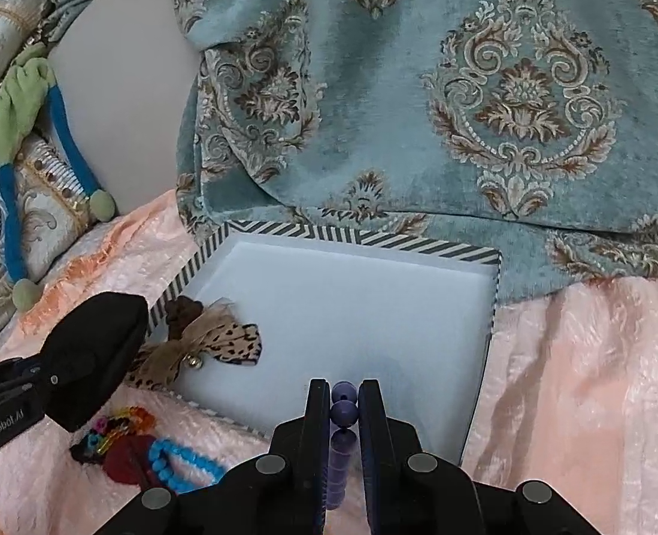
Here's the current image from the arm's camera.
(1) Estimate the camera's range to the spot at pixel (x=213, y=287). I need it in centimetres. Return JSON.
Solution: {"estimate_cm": 42.6}
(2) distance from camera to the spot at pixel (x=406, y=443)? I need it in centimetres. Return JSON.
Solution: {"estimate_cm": 8.4}
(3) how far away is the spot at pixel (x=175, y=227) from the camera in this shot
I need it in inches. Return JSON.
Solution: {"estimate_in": 21.7}
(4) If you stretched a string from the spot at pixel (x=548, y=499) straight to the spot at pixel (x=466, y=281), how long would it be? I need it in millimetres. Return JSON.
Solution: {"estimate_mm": 307}
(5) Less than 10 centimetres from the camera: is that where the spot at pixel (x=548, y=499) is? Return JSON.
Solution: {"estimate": true}
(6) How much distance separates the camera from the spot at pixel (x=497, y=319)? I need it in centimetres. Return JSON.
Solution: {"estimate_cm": 31.1}
